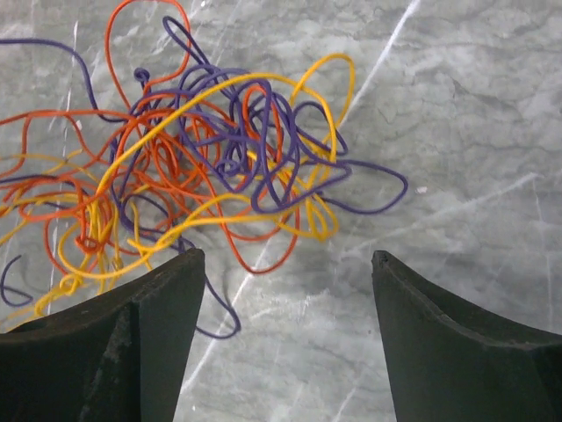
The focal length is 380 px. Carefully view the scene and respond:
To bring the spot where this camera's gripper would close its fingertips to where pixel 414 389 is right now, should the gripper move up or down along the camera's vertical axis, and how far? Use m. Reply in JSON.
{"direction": "down", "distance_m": 0.026}

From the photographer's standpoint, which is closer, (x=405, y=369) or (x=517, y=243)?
(x=405, y=369)

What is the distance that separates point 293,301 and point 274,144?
3.15 inches

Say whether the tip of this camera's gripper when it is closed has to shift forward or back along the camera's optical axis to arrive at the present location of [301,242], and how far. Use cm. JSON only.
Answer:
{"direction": "forward", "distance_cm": 4.3}

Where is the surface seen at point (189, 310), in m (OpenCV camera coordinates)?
(-0.031, 0.034, 0.132)

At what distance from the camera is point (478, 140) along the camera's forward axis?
0.533 feet

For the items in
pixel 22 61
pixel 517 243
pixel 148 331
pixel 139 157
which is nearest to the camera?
pixel 148 331

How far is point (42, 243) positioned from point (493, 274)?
0.858 ft

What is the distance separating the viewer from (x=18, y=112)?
0.824 ft

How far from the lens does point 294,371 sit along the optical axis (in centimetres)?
19.8

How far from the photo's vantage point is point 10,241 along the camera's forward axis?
0.852 ft

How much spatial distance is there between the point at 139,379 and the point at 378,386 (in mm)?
130

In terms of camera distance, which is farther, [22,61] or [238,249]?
[22,61]

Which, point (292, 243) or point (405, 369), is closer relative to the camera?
point (405, 369)

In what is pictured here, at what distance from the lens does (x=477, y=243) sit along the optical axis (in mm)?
165

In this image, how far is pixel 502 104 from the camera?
0.519 feet

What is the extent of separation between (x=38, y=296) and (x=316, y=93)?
220mm

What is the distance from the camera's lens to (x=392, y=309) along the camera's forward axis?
4.46 inches

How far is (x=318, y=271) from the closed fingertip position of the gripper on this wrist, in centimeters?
4.6

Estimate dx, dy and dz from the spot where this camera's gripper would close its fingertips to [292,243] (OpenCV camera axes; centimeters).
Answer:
(0.4, -0.1, 4.4)

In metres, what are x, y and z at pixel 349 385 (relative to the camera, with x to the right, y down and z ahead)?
(0.035, 0.087, 0.188)

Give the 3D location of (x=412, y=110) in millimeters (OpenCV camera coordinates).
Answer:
(60, -46, 171)

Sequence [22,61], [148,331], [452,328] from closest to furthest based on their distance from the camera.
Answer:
[452,328], [148,331], [22,61]

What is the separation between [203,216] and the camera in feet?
0.687

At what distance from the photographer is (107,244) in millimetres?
229

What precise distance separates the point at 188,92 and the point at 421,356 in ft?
0.548

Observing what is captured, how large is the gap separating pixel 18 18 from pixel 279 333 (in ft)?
0.826
